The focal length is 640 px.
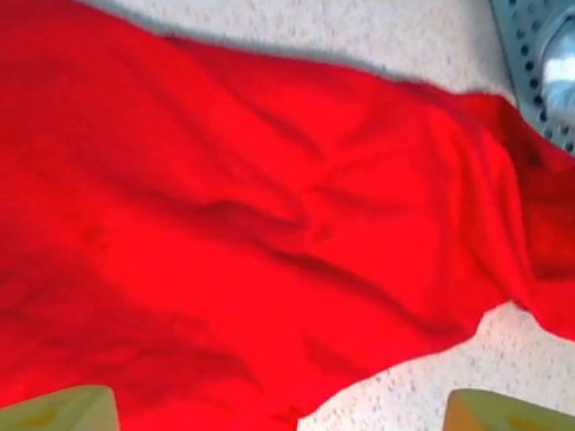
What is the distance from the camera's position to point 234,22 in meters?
0.388

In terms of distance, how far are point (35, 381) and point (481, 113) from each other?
14.47 inches

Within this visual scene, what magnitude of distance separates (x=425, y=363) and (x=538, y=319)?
97 millimetres

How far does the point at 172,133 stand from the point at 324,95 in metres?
0.107

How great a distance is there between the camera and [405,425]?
1.366 feet

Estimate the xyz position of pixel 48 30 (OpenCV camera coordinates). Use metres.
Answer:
(-0.117, -0.091, 0.304)

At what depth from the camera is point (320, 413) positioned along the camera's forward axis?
1.241 feet

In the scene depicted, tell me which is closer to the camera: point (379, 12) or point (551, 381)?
point (379, 12)

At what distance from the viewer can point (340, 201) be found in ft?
1.320

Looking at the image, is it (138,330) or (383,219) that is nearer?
(138,330)

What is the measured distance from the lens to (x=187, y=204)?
0.336m

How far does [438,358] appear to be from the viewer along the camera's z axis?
0.445 m

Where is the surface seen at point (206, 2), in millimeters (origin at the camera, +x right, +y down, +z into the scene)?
(-49, -129, 378)

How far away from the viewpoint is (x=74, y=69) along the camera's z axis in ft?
1.017

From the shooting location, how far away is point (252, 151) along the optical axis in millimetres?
368

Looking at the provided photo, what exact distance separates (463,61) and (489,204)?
0.139 m

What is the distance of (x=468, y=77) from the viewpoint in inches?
20.51

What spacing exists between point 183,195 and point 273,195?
0.059 meters

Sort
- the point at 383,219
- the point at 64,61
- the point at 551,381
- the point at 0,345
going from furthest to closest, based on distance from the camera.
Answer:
the point at 551,381 > the point at 383,219 > the point at 64,61 > the point at 0,345

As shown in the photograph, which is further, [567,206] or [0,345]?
[567,206]

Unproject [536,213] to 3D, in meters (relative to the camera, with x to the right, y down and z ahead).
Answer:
(0.182, -0.002, 0.469)

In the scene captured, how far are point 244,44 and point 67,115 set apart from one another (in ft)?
0.424

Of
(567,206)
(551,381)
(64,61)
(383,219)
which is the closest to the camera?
(64,61)
